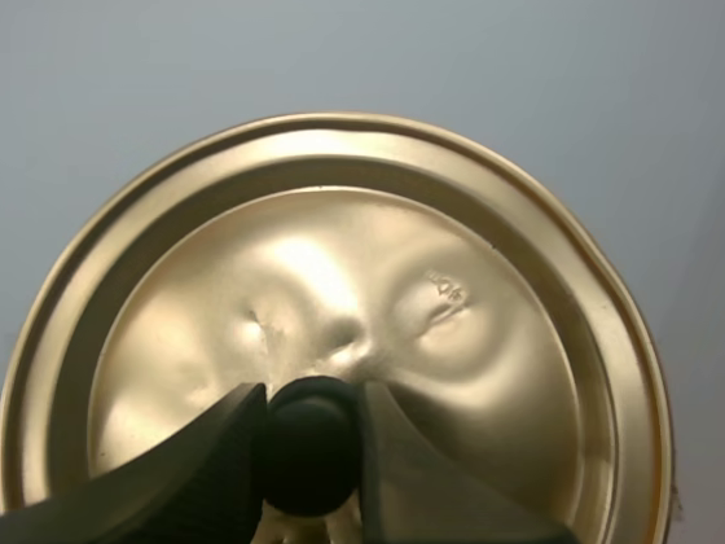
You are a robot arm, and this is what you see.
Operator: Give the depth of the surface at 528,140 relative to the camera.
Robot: That's 33.2 centimeters.
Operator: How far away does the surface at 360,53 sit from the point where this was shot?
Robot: It's roughly 30.4 centimeters from the lens.
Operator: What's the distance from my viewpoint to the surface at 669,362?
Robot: The depth is 41.9 centimeters.
